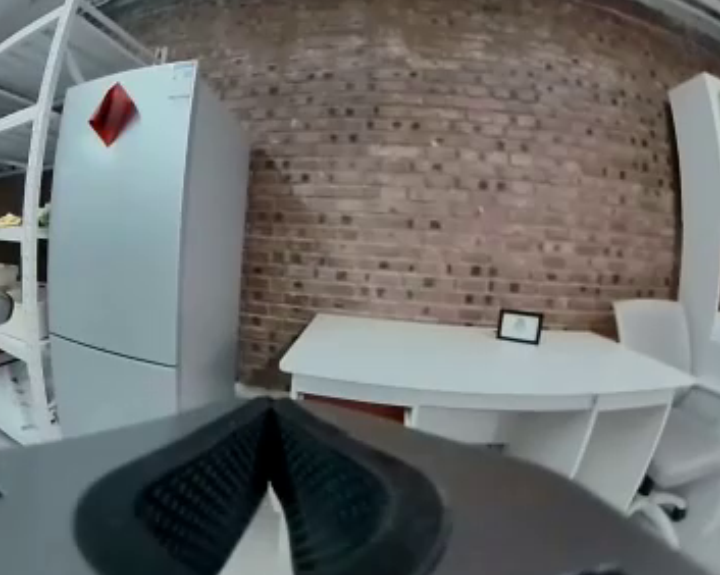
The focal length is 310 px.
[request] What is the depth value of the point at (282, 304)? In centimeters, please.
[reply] 131.7 centimeters.
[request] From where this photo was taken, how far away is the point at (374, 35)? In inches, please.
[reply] 46.0 inches.
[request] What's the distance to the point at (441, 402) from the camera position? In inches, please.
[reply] 31.3 inches.
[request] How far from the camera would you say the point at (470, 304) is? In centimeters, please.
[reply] 133.7 centimeters.
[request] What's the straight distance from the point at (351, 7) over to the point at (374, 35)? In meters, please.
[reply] 0.204 meters.
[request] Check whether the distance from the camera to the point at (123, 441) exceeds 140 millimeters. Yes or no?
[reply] No.
